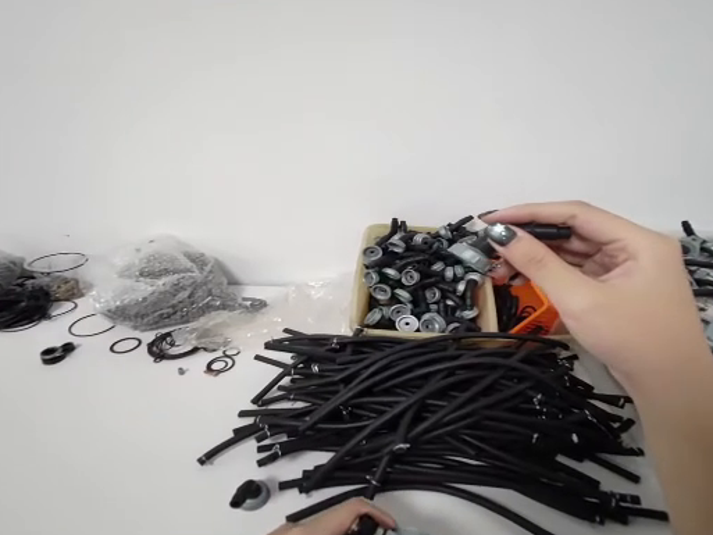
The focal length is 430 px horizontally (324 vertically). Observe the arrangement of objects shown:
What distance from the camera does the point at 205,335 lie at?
1.795 ft

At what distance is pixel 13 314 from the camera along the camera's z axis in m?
0.593

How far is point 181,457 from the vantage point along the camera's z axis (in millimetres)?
393

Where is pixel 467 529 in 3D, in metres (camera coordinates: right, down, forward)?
(0.081, 0.244, 0.334)

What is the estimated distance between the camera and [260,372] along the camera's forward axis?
49.2 centimetres

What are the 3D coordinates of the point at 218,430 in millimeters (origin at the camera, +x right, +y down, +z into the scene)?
(-119, 187, 417)

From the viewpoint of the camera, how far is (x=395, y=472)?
1.201 ft

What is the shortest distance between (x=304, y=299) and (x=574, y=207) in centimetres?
39.9

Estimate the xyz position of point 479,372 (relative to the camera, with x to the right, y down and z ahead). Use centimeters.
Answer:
(10.3, 11.4, 36.8)

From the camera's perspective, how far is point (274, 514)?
35.1 cm

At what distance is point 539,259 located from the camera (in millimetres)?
183

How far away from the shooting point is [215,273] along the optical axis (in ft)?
1.993

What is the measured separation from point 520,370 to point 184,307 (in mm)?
396

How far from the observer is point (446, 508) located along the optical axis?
0.344 m
